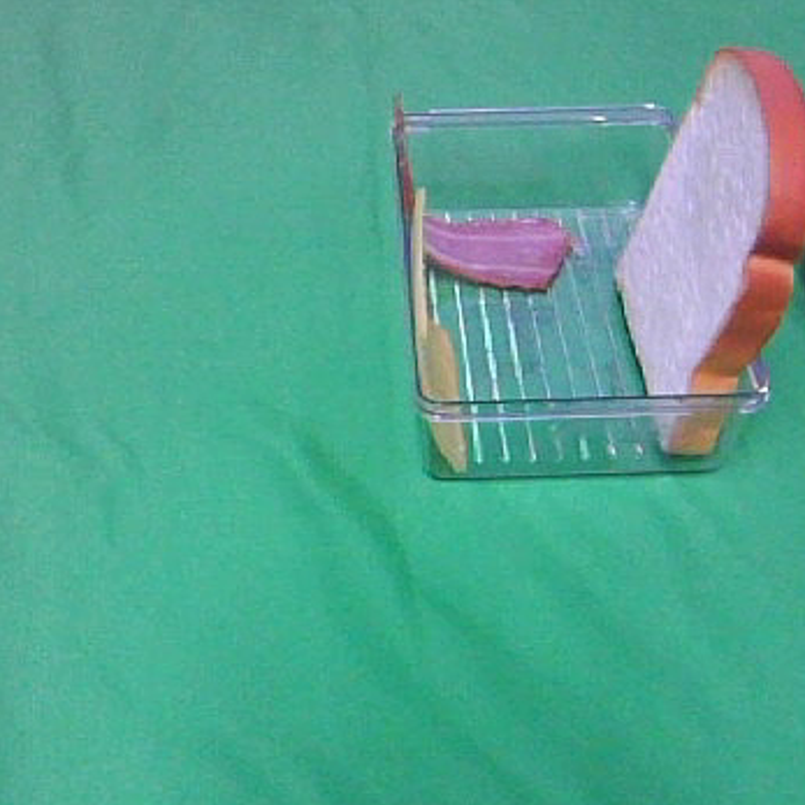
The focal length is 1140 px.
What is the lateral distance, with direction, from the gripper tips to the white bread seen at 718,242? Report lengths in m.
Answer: right: 0.128
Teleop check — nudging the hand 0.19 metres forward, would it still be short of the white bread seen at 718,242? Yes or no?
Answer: yes
